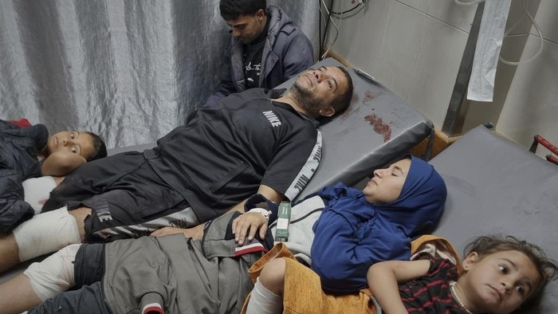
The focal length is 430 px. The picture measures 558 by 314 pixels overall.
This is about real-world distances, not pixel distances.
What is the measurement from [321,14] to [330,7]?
0.06 meters

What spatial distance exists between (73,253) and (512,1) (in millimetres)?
1614

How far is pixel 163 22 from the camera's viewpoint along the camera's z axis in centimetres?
215

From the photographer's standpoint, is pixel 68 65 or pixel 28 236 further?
pixel 68 65

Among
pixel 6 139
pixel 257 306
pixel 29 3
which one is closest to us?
pixel 257 306

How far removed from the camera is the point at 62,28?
2068 millimetres

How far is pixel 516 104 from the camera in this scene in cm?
163

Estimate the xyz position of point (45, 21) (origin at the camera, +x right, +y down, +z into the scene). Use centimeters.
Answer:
(-110, -64, 206)

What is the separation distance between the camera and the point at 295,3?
2.43 metres

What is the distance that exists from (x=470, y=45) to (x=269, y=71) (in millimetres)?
969

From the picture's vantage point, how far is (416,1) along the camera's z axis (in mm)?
1880

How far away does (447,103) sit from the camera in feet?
5.85

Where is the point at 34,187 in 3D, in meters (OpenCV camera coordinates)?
(-0.87, 0.11, 1.54)

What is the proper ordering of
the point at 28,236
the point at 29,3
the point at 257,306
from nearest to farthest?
1. the point at 257,306
2. the point at 28,236
3. the point at 29,3

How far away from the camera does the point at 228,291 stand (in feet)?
3.93

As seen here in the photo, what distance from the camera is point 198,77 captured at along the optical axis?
2.38 meters

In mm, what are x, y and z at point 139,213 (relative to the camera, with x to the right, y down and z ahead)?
(-460, 188, 1435)

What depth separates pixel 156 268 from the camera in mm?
1168

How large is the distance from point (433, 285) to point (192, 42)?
1717 mm

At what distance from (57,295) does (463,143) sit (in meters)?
1.30

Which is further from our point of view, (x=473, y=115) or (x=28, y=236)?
(x=473, y=115)

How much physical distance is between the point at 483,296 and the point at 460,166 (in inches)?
19.1
